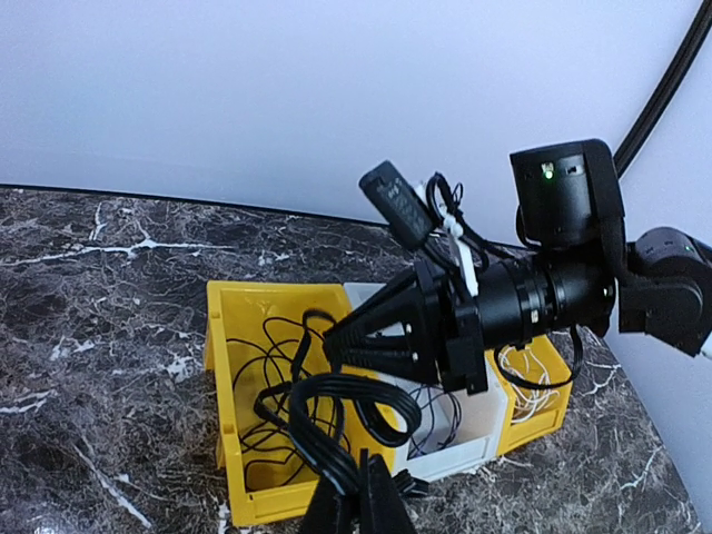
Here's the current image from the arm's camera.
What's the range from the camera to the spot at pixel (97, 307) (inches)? 12.3
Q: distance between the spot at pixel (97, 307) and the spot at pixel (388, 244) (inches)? 15.6
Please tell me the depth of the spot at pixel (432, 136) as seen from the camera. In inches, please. 21.0
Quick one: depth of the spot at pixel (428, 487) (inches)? 11.9
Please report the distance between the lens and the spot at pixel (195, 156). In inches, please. 18.1
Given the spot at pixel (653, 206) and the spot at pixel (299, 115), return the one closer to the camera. spot at pixel (299, 115)
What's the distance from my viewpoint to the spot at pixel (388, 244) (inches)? 22.0
